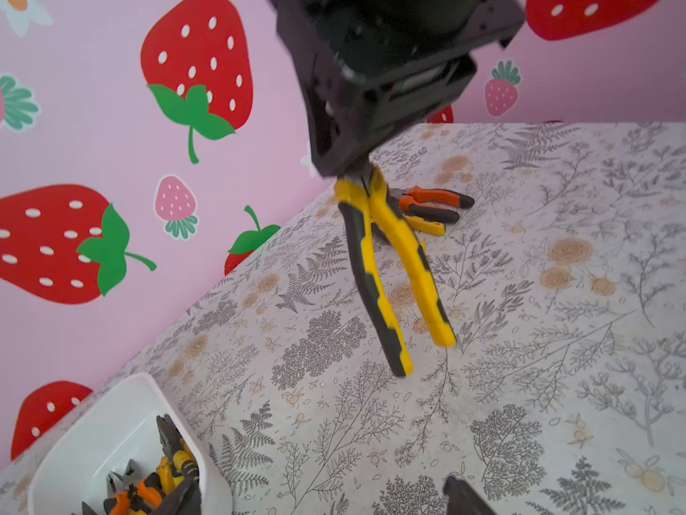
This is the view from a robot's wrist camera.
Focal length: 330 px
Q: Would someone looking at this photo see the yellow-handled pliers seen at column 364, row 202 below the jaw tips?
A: no
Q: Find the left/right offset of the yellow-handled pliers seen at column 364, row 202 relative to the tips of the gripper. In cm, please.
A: 1.7 cm right
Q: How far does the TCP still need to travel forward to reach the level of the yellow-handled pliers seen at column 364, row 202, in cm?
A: 11.9 cm
